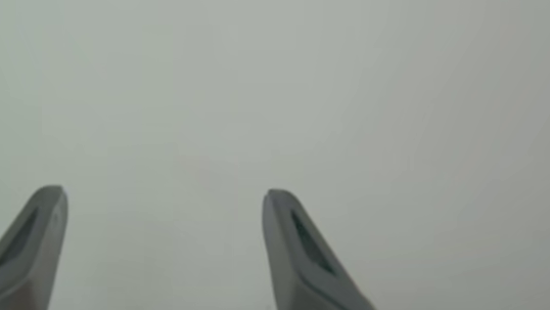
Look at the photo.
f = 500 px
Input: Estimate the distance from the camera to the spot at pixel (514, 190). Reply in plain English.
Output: 24.1 inches or so.
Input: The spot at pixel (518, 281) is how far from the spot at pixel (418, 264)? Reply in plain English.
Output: Around 4.8 inches, point to point.
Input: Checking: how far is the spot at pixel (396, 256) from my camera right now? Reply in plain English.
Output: Looks like 24.9 inches.
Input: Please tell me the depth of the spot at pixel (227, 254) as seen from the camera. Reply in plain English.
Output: Roughly 24.2 inches.
